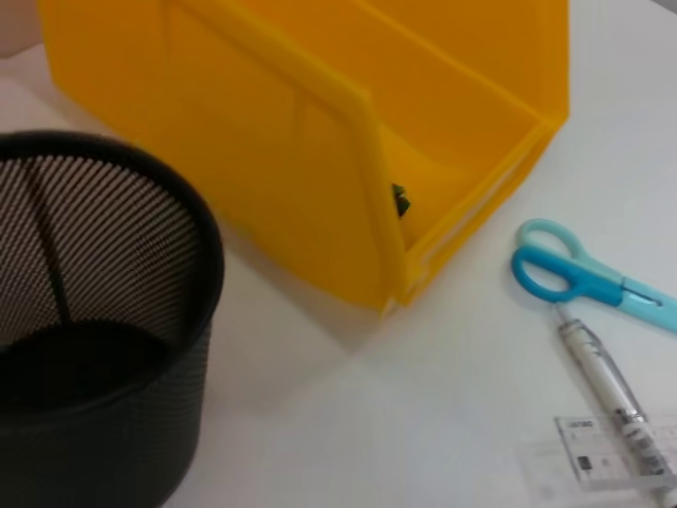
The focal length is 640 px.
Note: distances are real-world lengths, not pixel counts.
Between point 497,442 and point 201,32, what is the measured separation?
0.635 ft

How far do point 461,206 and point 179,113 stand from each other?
12.0 centimetres

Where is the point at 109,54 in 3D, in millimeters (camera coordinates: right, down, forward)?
(-92, -85, 271)

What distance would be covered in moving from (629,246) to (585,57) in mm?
171

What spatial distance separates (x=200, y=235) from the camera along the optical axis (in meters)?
0.174

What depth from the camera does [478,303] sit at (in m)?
0.305

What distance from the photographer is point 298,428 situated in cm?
25.0

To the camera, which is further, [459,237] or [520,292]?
[520,292]

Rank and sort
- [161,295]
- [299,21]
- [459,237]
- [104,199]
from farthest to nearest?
[299,21], [459,237], [161,295], [104,199]

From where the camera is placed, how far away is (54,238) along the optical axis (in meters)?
0.206

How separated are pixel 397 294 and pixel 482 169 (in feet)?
0.396

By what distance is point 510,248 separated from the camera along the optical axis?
330mm

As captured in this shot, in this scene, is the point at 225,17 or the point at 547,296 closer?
the point at 225,17

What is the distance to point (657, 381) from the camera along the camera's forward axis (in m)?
0.299

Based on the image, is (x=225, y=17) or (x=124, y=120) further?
(x=124, y=120)

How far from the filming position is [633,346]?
0.309m

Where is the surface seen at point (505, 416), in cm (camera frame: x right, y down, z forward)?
(7.3, 6.7, 27.2)

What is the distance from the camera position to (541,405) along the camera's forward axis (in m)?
0.278

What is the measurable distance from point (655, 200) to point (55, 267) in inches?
12.74

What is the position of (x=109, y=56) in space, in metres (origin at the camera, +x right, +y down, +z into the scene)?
(-0.093, -0.084, 0.272)

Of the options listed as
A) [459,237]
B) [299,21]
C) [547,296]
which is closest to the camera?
[459,237]

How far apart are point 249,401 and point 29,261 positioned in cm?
9.5

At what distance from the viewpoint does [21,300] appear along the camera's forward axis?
0.222m
